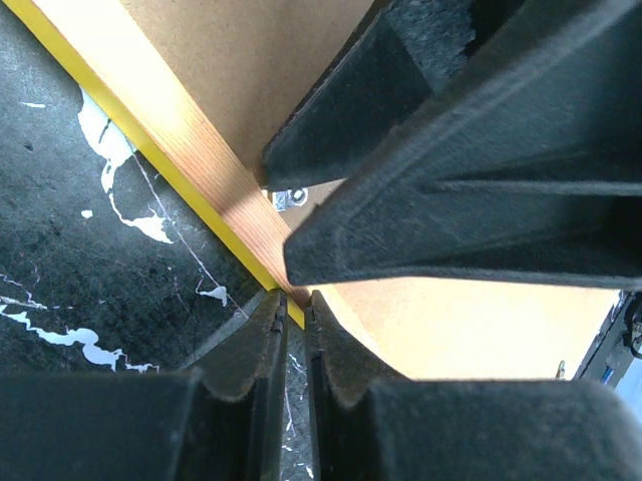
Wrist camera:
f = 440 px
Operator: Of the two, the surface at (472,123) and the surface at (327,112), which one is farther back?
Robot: the surface at (327,112)
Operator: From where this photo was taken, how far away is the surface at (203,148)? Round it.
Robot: 11 centimetres
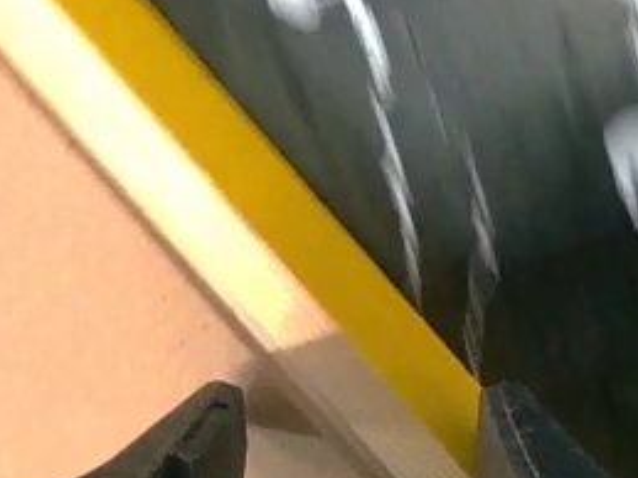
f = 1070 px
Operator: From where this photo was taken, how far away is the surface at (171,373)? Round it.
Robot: 18 centimetres
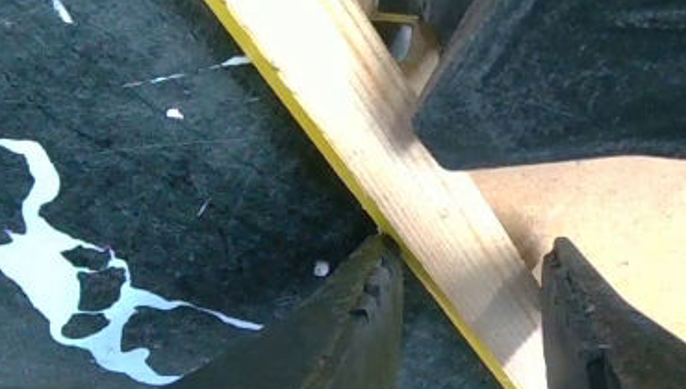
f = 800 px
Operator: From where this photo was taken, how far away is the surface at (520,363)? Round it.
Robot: 16 centimetres
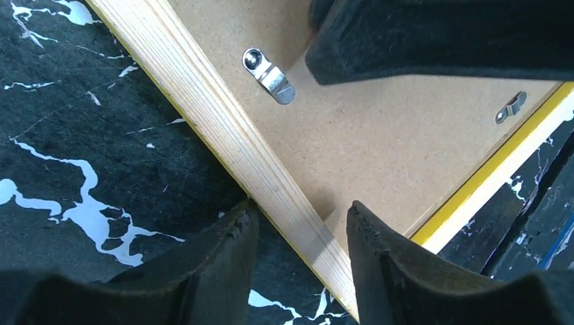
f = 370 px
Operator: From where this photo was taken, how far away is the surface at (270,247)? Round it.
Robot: 16 centimetres
